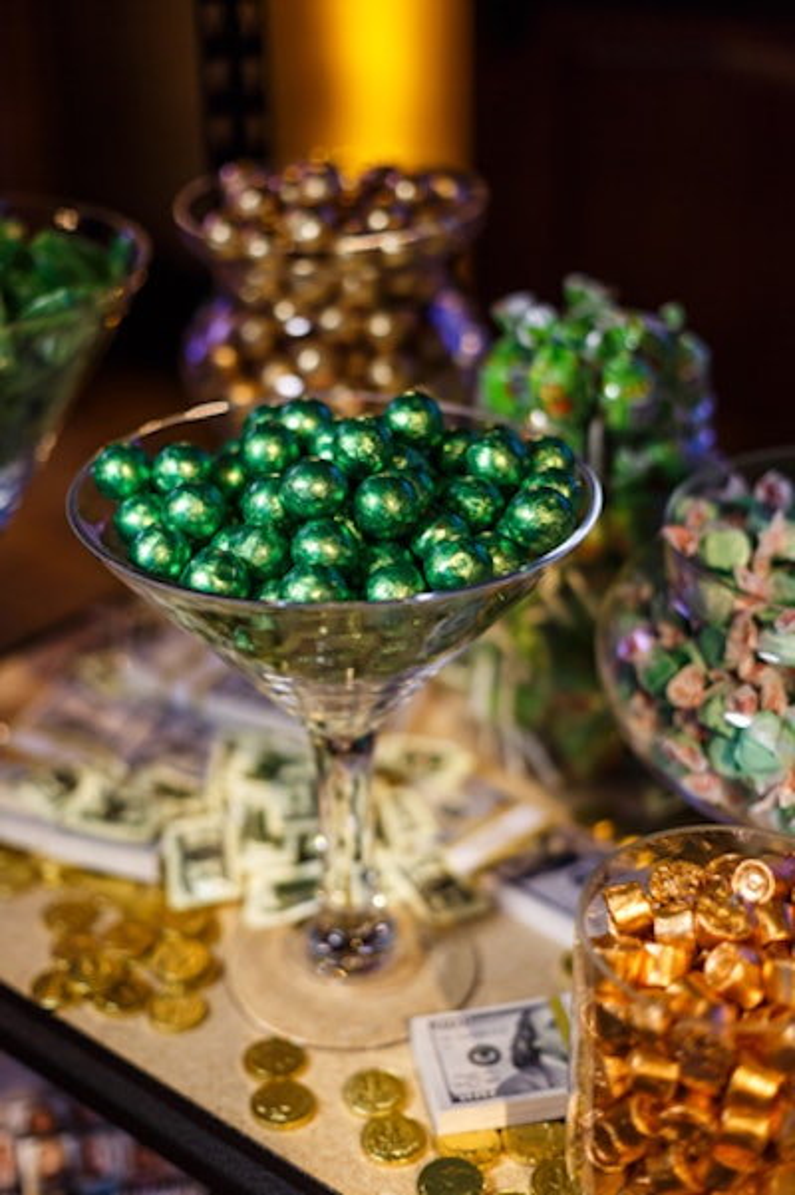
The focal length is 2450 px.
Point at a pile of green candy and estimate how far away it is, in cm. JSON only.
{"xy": [342, 502], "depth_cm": 85.2}
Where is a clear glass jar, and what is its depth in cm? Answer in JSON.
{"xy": [332, 281], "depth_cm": 111.9}
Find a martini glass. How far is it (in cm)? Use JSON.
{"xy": [342, 728], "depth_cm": 90.4}
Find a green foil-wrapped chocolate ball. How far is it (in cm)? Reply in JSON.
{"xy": [537, 519], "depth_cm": 84.7}
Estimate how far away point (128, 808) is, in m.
1.051
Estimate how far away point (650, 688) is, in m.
0.930
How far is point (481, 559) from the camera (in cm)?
82.7
